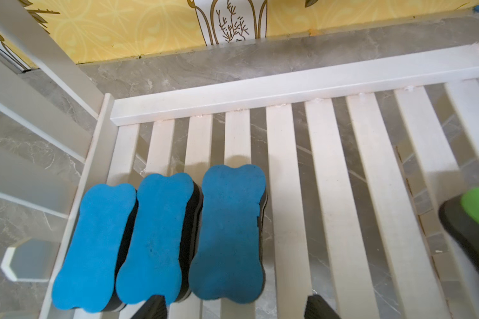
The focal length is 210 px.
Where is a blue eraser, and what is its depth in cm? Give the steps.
Location: (226, 270)
Edges: (199, 232), (260, 234)
Size in pixels = √((260 − 199)² + (234 − 232)²) = 61 px
Actual size ≈ 3.4 cm
Distance = focal length × actual size / size in pixels = 210 × 3.4 / 61 = 11.7 cm
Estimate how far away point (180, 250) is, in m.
0.12
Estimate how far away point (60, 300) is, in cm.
12.0
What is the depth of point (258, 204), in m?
0.12
